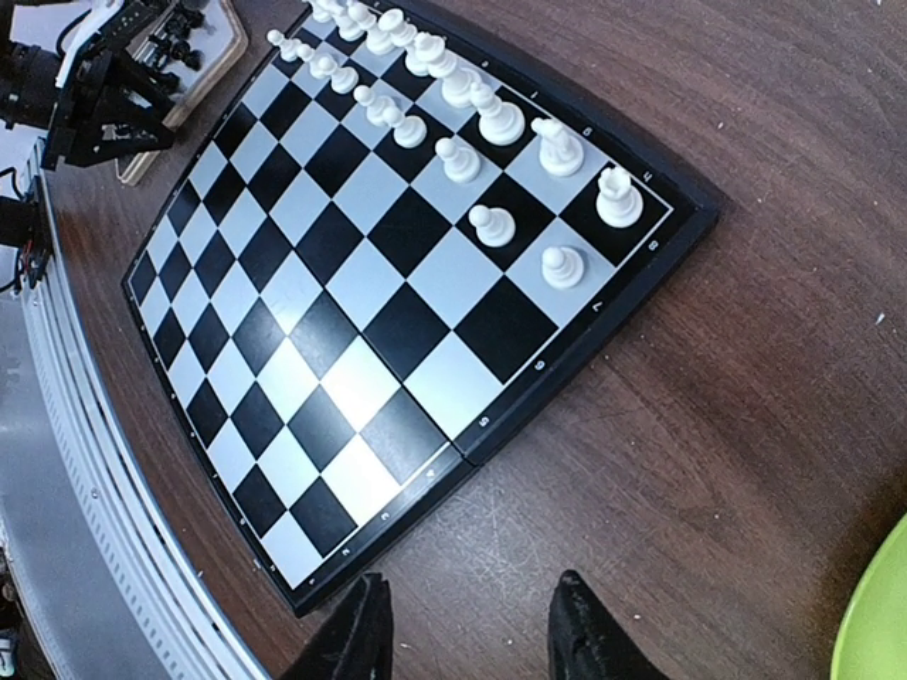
the black-and-grey checked chessboard located at (350, 353) or the pawn located at (496, 227) nearer to camera
[A] the black-and-grey checked chessboard [B] the pawn
[B]

Straight-line distance, the black-and-grey checked chessboard located at (350, 353) to the pawn located at (496, 227)?
[A] 6 centimetres [B] 9 centimetres
[B]

For the pawn located at (496, 227), is its width over 3.6 centimetres?
[A] No [B] Yes
[A]

